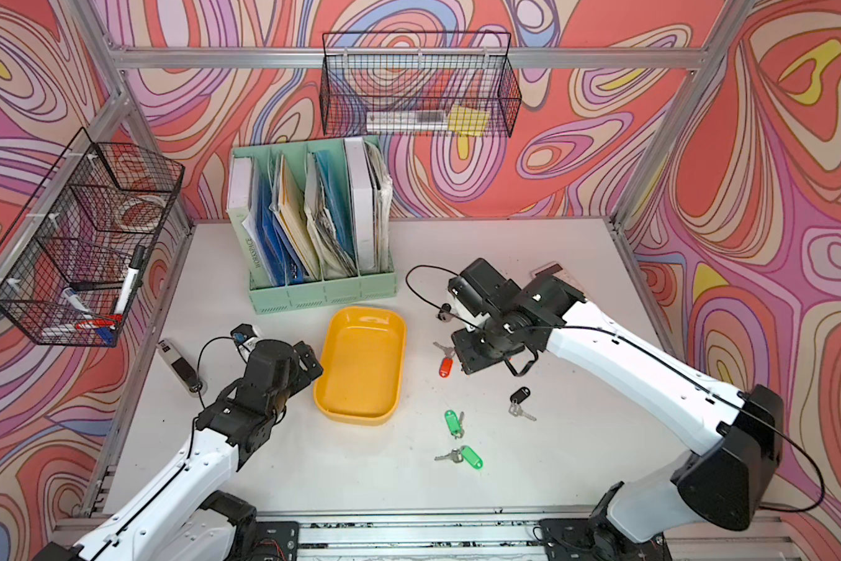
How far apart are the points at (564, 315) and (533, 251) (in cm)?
72.8
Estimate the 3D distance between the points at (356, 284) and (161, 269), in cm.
52.6
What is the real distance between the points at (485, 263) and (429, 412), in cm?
41.3
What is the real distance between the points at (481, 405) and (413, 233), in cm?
51.2
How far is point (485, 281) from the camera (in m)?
0.602
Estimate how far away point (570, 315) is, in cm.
51.7
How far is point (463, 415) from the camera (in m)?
0.896
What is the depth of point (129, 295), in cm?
68.6
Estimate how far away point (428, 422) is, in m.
0.888
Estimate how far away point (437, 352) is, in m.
0.985
